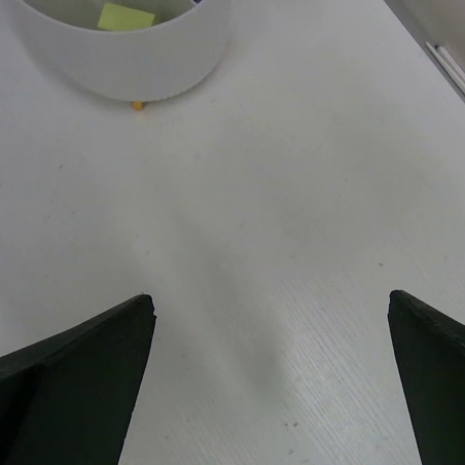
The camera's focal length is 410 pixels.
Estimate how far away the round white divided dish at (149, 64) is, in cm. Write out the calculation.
True size: about 12.9 cm
Opposite edges: (41, 50), (223, 50)
Apparent size = 223 - 41 = 182 px
Distance from the camera = focal length * true size / apparent size = 410 * 12.9 / 182 = 29.1 cm
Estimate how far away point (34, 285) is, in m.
0.29
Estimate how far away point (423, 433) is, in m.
0.11
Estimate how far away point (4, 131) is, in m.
0.31
